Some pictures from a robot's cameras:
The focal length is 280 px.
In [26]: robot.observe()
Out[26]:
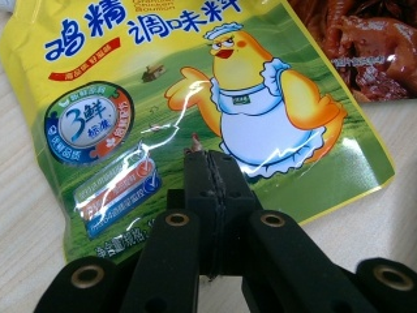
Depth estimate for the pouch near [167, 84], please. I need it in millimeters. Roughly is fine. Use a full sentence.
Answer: The pouch near [167, 84] appears at a camera distance of 121 mm.
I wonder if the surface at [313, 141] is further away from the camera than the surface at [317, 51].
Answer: nope
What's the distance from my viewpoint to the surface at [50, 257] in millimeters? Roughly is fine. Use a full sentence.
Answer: Relative to the camera, the surface at [50, 257] sits at a depth of 117 mm.
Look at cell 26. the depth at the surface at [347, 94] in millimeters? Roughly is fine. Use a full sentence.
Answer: The depth of the surface at [347, 94] is 130 mm.
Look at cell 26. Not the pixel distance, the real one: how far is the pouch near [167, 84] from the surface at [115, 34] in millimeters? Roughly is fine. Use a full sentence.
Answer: Between the pouch near [167, 84] and the surface at [115, 34], the distance is 43 mm.
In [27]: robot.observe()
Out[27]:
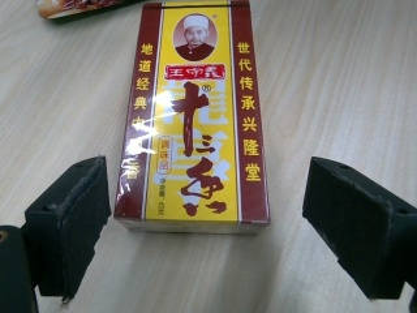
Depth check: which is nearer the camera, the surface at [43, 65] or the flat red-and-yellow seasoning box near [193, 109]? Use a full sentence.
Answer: Of the surface at [43, 65] and the flat red-and-yellow seasoning box near [193, 109], nearest the camera position is the flat red-and-yellow seasoning box near [193, 109].
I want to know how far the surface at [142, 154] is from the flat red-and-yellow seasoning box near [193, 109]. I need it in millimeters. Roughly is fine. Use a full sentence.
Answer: The vector from the surface at [142, 154] to the flat red-and-yellow seasoning box near [193, 109] has a length of 29 mm.
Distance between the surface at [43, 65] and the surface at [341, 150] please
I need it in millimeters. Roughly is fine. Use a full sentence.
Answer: Going straight from the surface at [43, 65] to the surface at [341, 150] covers 174 mm.
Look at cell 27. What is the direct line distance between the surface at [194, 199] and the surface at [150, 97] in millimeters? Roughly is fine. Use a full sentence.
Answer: The straight-line distance between the surface at [194, 199] and the surface at [150, 97] is 51 mm.
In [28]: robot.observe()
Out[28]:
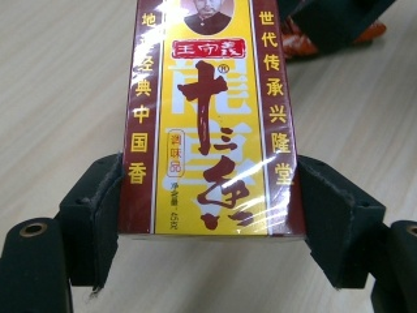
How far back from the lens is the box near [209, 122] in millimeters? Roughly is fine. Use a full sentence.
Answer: From the lens, the box near [209, 122] is about 87 mm away.
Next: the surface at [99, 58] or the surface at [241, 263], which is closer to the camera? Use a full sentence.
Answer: In the depth comparison of the surface at [99, 58] and the surface at [241, 263], the closer one is the surface at [241, 263].
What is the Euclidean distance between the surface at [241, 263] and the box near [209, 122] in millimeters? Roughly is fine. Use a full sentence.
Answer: The vector from the surface at [241, 263] to the box near [209, 122] has a length of 95 mm.
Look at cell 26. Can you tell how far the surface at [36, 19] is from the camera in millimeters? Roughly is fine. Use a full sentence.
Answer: The distance between the lens and the surface at [36, 19] is 145 mm.
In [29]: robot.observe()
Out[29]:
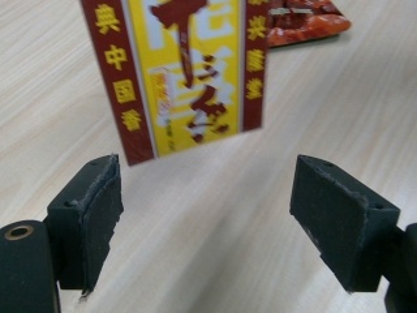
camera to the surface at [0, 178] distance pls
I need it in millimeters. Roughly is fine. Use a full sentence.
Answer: Seen from the camera, the surface at [0, 178] lies at a depth of 173 mm.
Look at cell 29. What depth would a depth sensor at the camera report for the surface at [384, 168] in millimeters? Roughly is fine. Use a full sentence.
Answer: In camera coordinates, the surface at [384, 168] has a depth of 173 mm.
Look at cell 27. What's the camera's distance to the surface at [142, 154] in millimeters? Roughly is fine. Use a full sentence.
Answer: From where the picture was taken, the surface at [142, 154] is about 113 mm away.
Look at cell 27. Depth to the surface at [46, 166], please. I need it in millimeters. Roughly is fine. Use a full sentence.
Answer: Along the camera's viewing axis, the surface at [46, 166] is 136 mm out.
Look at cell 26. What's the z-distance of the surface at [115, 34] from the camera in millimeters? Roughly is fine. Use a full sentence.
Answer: The depth of the surface at [115, 34] is 136 mm.
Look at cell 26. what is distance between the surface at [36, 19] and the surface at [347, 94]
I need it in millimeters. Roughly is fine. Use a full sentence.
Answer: The straight-line distance between the surface at [36, 19] and the surface at [347, 94] is 163 mm.
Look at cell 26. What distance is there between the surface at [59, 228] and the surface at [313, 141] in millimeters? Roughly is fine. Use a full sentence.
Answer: A straight line from the surface at [59, 228] to the surface at [313, 141] would be 116 mm long.
